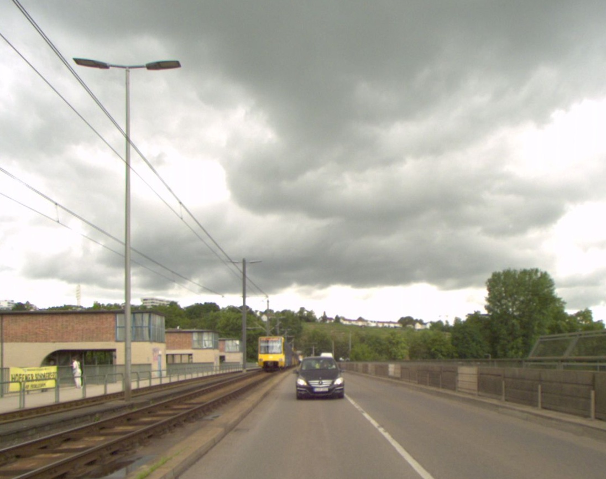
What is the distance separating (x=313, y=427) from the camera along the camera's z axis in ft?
36.6

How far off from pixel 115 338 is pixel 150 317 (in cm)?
316

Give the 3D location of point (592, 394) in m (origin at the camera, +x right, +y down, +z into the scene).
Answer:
(5.40, 2.83, 8.71)

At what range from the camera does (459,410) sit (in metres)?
13.6

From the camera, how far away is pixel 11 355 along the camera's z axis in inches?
1557

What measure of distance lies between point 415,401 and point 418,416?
14.3 ft

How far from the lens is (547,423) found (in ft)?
30.8

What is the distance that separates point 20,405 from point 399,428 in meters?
14.3

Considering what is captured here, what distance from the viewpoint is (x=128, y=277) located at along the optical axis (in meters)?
15.0

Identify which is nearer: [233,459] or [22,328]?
[233,459]

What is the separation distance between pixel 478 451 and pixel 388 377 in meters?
25.1

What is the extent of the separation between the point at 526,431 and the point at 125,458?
7.68m

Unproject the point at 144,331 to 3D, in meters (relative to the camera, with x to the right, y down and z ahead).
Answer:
(-12.48, 7.35, 39.92)

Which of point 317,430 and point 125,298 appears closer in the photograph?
point 317,430

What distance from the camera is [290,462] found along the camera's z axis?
24.6 feet

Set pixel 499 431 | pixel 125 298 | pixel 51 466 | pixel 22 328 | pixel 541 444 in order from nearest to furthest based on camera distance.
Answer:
pixel 51 466
pixel 541 444
pixel 499 431
pixel 125 298
pixel 22 328

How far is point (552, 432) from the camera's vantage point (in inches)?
355

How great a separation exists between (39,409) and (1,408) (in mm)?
1345

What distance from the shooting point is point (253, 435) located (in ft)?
34.3

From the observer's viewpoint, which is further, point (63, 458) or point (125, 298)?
point (125, 298)

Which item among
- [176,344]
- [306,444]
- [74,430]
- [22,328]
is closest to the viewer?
[306,444]

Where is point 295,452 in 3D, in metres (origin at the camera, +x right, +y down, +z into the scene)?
(-0.13, 3.70, 8.25)

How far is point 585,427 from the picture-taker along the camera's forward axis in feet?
27.9
